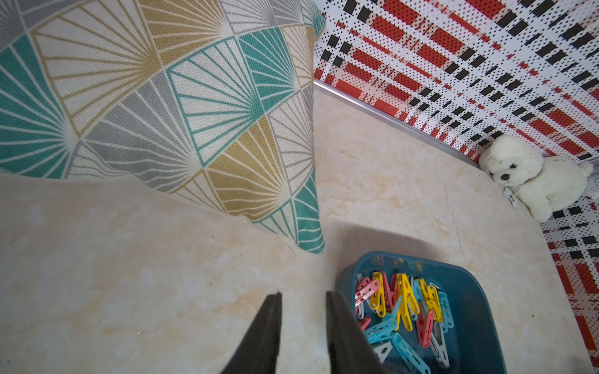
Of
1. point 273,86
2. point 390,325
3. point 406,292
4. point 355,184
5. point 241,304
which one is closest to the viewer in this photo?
point 273,86

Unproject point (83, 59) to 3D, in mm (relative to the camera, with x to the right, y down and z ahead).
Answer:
(-153, -82, 147)

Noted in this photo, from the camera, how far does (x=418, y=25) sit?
405 millimetres

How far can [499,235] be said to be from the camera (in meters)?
0.51

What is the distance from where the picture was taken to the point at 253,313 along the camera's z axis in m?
0.27

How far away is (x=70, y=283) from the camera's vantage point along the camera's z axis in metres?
0.22

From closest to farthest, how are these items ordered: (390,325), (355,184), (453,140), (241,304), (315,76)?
1. (241,304)
2. (390,325)
3. (355,184)
4. (315,76)
5. (453,140)

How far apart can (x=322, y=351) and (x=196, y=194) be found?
9.69 inches

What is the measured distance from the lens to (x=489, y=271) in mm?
452

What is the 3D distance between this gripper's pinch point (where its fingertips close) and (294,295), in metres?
0.22

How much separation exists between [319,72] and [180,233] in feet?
1.49

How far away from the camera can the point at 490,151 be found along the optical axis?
0.56 meters

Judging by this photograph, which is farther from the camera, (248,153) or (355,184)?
(355,184)

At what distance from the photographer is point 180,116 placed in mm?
164

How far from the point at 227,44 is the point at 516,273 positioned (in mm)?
702

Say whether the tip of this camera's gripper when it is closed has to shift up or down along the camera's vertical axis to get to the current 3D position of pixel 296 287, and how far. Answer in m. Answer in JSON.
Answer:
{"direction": "down", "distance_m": 0.085}

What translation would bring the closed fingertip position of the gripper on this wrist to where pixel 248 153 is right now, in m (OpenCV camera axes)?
(-0.047, -0.076, 0.089)

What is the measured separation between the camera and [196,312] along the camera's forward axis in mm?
244

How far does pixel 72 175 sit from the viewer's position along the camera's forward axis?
6.70 inches

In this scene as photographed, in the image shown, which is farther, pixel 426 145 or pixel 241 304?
pixel 426 145

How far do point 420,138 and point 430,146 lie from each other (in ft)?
0.11

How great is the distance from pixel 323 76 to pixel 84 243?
0.52m

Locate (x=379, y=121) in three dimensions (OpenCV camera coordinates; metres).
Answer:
(0.188, -0.145, 0.516)

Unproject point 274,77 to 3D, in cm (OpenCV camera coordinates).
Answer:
(-2.9, -10.2, 21.4)

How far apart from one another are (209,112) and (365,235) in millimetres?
306

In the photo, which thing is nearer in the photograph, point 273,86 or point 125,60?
point 125,60

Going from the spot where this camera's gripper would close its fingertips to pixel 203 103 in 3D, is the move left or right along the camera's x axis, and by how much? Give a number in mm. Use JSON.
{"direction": "left", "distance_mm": 80}
